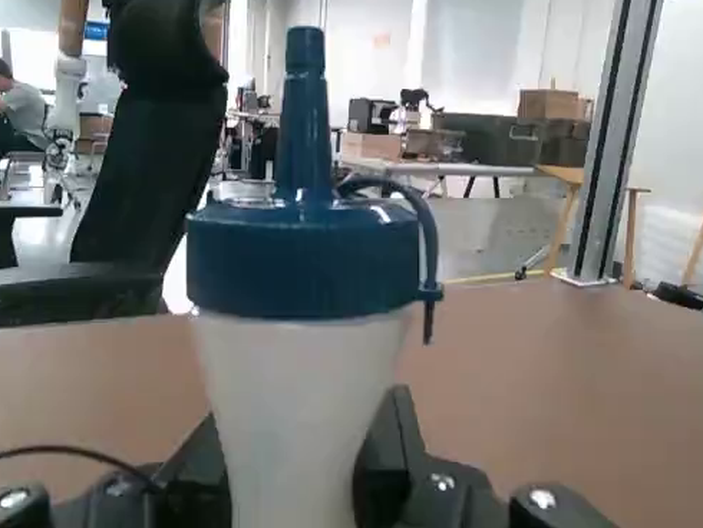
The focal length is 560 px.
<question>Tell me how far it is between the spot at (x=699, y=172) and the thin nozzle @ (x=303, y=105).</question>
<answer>Approx. 361 centimeters</answer>
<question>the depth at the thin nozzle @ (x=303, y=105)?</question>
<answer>Approx. 11 centimeters</answer>
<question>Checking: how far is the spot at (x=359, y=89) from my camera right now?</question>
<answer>Approx. 585 centimeters</answer>
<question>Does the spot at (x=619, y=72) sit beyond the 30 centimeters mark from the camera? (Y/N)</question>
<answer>Y</answer>
